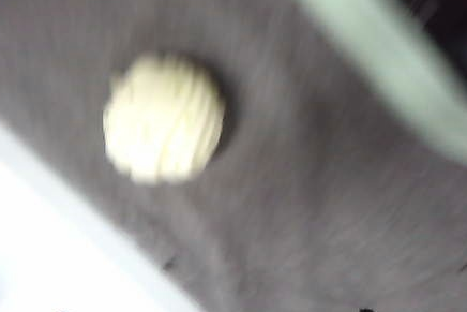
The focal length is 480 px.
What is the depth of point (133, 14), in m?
0.22
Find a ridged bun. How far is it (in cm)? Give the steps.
Pixel: (163, 117)
Edges: (103, 119), (224, 119)
Size in pixels = 224 - 103 = 121 px
True size ≈ 5.4 cm
Distance from the camera = focal length * true size / size in pixels = 480 * 5.4 / 121 = 21.4 cm
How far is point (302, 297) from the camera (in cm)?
26.6
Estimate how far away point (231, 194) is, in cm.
24.9
